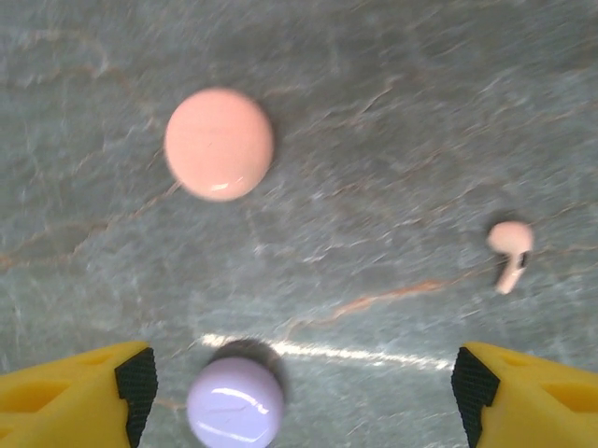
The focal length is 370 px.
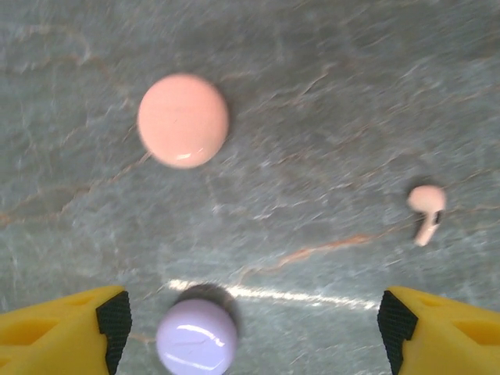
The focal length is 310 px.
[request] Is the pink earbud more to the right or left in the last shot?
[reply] Right
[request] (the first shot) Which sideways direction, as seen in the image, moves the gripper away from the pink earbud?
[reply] Left
